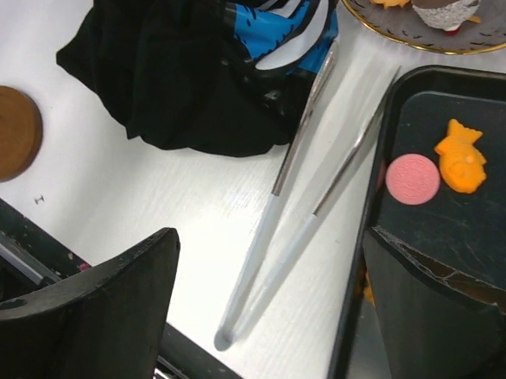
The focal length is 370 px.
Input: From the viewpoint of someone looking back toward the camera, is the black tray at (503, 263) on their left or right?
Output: left
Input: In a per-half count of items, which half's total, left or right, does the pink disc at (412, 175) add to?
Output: right
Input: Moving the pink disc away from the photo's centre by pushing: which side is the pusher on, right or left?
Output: left
